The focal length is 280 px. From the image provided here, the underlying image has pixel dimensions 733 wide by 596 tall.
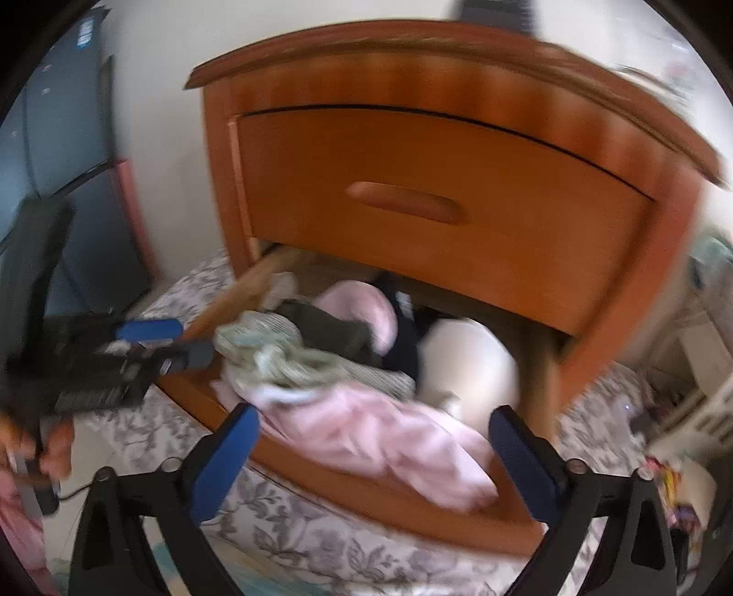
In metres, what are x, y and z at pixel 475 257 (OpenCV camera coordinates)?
(0.084, -0.053, 0.212)

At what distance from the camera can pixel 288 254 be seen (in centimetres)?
35.6

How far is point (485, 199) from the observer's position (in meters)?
0.177

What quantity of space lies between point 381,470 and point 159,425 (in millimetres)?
452

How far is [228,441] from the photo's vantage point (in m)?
0.083

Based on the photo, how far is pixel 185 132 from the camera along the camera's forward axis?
0.631m

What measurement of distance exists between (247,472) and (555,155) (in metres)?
0.505

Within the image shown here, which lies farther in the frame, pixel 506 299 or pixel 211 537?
pixel 211 537

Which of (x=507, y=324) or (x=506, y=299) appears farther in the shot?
(x=507, y=324)

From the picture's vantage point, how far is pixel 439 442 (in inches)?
6.51

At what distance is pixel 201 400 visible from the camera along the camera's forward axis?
0.531ft

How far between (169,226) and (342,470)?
1.366m

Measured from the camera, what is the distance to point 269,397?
0.159 meters

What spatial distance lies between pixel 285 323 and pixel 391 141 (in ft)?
0.528

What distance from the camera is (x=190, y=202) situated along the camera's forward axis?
2.781 feet

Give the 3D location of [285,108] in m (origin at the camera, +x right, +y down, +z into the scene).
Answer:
(-0.073, -0.183, 0.180)

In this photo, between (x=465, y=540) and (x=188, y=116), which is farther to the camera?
(x=188, y=116)
